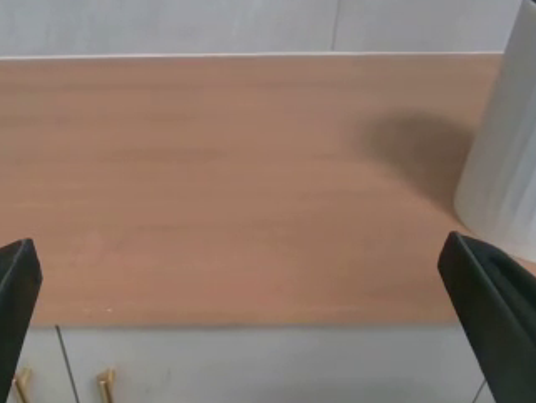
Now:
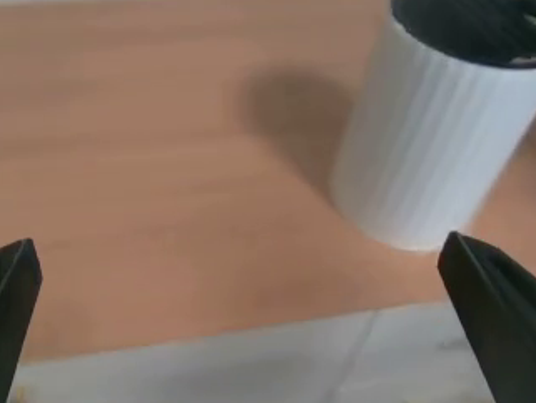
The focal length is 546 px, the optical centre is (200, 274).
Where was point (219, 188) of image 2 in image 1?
[334, 197]
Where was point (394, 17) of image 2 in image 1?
[534, 2]
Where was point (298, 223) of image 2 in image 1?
[416, 231]
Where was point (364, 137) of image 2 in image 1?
[496, 134]
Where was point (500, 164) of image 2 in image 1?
out of view
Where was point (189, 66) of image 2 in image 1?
[309, 107]
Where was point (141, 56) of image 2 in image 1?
[264, 98]
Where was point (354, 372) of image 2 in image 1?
out of view
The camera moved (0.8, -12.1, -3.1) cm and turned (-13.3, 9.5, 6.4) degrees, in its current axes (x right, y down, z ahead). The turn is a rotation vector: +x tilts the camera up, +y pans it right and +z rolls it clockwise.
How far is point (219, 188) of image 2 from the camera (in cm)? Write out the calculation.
Match in image 1: (334, 197)
Lens distortion: small
Corrected for the turn = (334, 197) rotated by (13.3, -9.5, -6.4) degrees = (229, 54)
Parallax in y = 54 - 188 = -134 px
Pixels from centre = 54 - 274 = -220 px
Depth = (focal length * move down - pixels from centre * move ahead) / parallax = (546 * (-12.1) - (-220) * (-3.1)) / (-134) = (-6606.6 - 682) / (-134) = -7288.6 / (-134) = 54.4 cm
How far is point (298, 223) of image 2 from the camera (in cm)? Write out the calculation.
Match in image 1: (416, 231)
Lens distortion: small
Corrected for the turn = (416, 231) rotated by (13.3, -9.5, -6.4) degrees = (312, 85)
Parallax in y = 85 - 223 = -138 px
Pixels from centre = 85 - 274 = -189 px
Depth = (focal length * move down - pixels from centre * move ahead) / parallax = (546 * (-12.1) - (-189) * (-3.1)) / (-138) = (-6606.6 - 585.9) / (-138) = -7192.5 / (-138) = 52.1 cm
